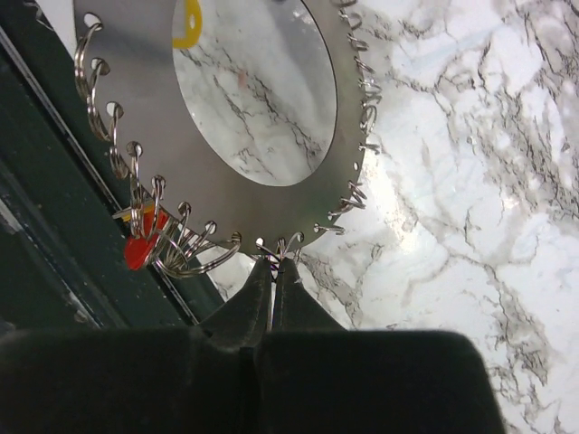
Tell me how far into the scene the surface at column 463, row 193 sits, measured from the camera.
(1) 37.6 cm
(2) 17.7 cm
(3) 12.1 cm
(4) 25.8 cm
(4) 25.8 cm
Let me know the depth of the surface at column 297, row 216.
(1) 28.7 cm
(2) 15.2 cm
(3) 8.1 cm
(2) 15.2 cm
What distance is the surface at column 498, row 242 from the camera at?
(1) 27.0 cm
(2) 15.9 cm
(1) 27.0 cm
